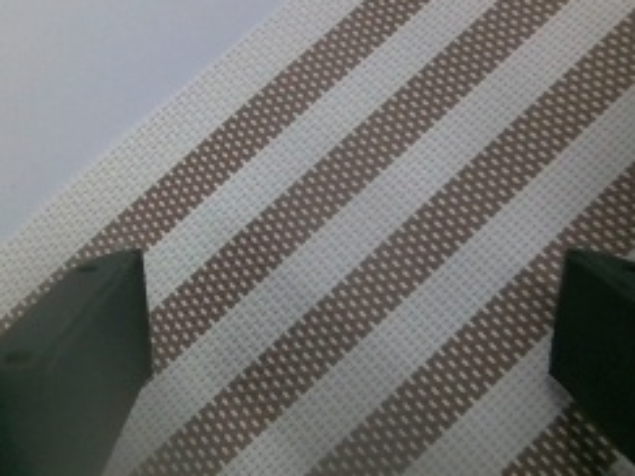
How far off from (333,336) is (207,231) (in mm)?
36

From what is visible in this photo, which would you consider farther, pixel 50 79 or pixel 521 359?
pixel 50 79

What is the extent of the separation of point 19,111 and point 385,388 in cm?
11.1

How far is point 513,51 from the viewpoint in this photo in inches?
4.96

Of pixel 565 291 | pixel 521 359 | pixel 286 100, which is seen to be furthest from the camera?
pixel 286 100

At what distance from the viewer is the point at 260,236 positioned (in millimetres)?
122

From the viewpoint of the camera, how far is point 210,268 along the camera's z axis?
12.1 centimetres

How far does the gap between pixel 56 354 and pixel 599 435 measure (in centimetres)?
9.2

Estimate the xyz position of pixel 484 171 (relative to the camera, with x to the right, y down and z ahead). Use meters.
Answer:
(0.035, -0.014, 0.119)

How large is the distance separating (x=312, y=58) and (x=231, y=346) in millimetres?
68

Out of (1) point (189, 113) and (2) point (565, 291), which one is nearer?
(2) point (565, 291)

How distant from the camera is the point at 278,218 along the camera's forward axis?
0.401ft

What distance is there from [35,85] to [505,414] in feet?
0.436

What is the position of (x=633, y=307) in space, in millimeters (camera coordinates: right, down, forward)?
(40, 9, 72)

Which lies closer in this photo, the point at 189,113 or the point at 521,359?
the point at 521,359

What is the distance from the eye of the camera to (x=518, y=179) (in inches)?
4.64

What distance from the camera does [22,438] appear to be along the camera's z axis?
0.204 feet

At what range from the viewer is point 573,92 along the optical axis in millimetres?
121

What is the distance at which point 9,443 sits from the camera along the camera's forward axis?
6.2cm

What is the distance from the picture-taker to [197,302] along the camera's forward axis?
119 mm

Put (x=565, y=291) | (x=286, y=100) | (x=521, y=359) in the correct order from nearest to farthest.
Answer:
1. (x=565, y=291)
2. (x=521, y=359)
3. (x=286, y=100)

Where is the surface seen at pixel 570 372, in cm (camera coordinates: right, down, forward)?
(4.0, 2.1, 9.1)
